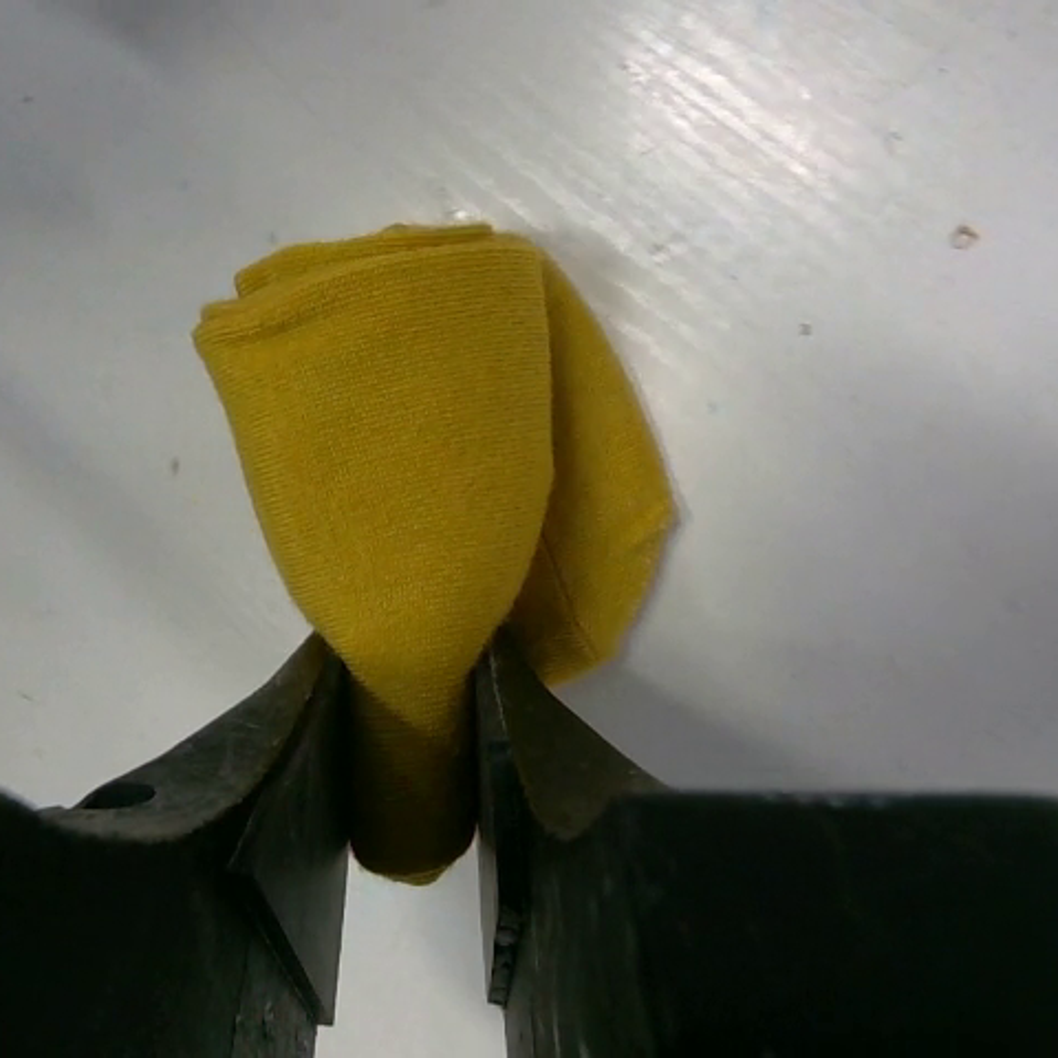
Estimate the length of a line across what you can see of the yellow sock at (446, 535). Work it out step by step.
Actual size ~ 6.0 cm
Opposite edges: (288, 585), (662, 467)
Size in pixels = sqrt((662 - 288)**2 + (585 - 467)**2) = 392 px
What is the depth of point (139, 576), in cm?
18.5
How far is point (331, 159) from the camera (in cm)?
14.9
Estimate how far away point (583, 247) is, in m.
0.136
